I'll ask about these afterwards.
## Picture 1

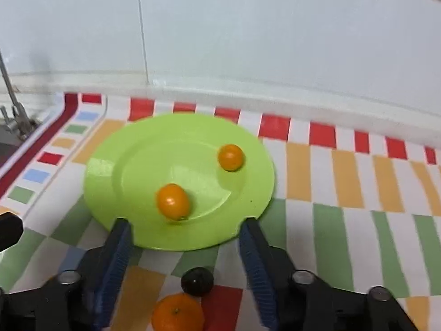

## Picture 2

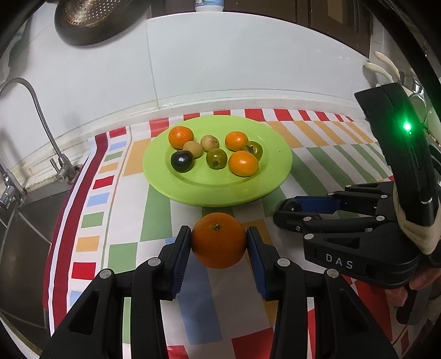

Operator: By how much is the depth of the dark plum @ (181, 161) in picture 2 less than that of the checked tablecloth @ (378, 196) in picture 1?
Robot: 6.9 cm
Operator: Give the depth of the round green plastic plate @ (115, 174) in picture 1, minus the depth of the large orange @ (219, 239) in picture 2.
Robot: 21.8 cm
